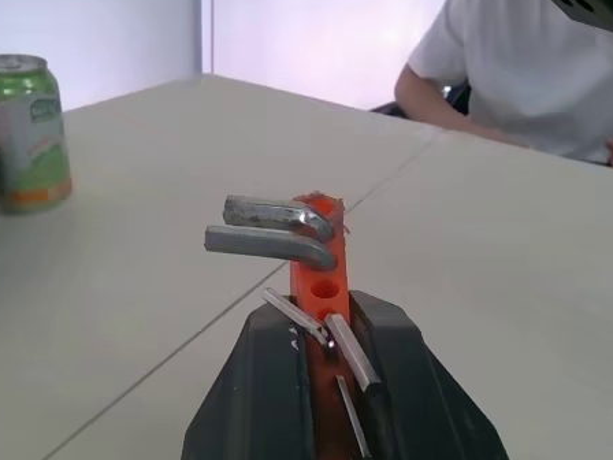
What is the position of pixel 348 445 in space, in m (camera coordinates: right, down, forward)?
(0.006, 0.030, 0.073)

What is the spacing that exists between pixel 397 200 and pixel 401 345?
433 millimetres

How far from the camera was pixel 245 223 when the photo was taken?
9.0cm

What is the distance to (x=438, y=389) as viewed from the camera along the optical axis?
6.7 centimetres

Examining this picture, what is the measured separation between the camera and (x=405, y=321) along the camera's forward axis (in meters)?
0.079

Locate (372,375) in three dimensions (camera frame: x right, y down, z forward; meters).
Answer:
(0.008, 0.019, 0.068)

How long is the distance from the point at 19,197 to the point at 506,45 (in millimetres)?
758

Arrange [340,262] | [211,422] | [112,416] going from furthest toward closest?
1. [112,416]
2. [340,262]
3. [211,422]

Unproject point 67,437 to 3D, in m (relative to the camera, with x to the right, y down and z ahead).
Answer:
(-0.111, 0.096, 0.237)

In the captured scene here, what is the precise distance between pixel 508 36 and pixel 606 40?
81.1 cm

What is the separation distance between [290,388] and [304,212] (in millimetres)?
33

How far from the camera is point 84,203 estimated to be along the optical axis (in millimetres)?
440

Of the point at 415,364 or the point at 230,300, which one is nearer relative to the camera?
the point at 415,364

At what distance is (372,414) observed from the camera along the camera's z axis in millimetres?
65

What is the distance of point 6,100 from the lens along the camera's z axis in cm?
37.7

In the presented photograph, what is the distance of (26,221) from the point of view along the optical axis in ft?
1.334

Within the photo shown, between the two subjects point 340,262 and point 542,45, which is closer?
point 340,262

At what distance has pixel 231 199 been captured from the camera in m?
0.092

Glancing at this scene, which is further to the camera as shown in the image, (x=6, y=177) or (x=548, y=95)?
(x=548, y=95)

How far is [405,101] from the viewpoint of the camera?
97.8 centimetres

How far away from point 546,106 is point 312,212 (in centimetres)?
90.5

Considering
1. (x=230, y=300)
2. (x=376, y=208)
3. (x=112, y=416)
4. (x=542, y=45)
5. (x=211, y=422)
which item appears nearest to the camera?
(x=211, y=422)

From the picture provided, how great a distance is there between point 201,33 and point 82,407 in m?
0.962
